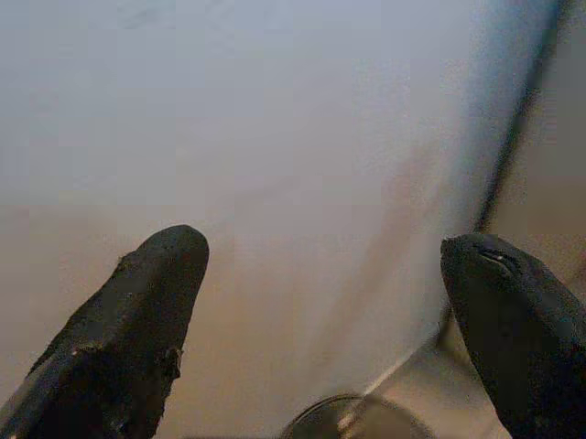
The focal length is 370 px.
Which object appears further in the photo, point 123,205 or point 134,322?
point 123,205

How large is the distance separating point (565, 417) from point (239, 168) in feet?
0.645

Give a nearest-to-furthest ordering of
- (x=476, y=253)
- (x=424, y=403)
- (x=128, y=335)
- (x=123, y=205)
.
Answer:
(x=128, y=335), (x=476, y=253), (x=123, y=205), (x=424, y=403)

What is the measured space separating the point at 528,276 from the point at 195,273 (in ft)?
0.240

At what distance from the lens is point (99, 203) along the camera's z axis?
0.608 ft

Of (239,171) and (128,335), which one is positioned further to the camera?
(239,171)

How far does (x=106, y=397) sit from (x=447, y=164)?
401 mm

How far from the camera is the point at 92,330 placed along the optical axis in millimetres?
61

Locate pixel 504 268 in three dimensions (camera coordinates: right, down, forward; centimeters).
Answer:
(4.2, 0.9, 7.6)

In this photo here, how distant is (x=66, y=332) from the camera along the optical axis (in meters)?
0.061

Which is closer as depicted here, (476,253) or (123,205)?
(476,253)

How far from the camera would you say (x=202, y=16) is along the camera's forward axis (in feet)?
0.554

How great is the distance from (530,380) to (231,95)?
180mm

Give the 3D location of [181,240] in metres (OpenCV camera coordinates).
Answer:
(-0.028, 0.004, 0.089)

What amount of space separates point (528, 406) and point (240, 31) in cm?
18.6

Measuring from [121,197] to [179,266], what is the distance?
12.8 cm

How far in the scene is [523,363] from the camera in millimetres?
68

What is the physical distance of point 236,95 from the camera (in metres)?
0.200

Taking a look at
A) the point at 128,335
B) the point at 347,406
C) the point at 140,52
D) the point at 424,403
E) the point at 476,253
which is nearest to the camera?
the point at 128,335

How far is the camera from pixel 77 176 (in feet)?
0.565

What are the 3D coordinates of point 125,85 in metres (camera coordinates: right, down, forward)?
(-0.077, -0.061, 0.164)

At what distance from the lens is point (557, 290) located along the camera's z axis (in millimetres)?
70

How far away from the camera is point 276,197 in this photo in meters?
0.264
